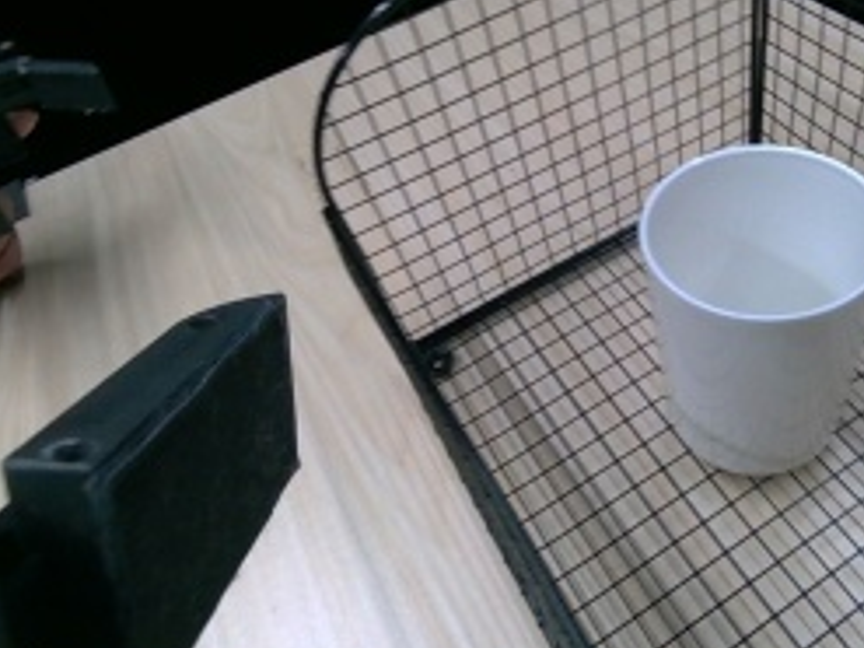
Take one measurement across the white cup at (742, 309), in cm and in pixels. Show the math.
Physical size ~ 11.2 cm
Edge pixels: (698, 453), (793, 149)
Size in the image = sqrt((793 - 698)**2 + (453 - 149)**2) = 318 px
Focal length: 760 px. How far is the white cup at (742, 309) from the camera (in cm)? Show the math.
Depth = focal length * physical size / size in the image = 760 * 11.2 / 318 = 26.8 cm
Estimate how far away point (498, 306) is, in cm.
36.1
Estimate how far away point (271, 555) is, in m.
0.302
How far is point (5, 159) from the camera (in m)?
0.400
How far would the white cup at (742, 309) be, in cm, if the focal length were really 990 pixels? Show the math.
Depth = focal length * physical size / size in the image = 990 * 11.2 / 318 = 34.9 cm
